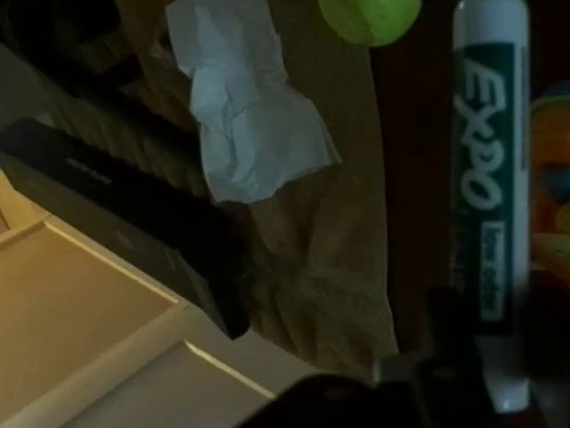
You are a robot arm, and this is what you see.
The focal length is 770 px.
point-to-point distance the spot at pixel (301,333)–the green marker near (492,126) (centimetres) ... 62.5
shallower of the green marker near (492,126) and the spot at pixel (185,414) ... green marker near (492,126)
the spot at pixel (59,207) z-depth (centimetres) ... 96.4
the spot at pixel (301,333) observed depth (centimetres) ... 77.1
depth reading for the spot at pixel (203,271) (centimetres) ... 73.3
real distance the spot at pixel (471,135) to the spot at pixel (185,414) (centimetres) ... 237.2
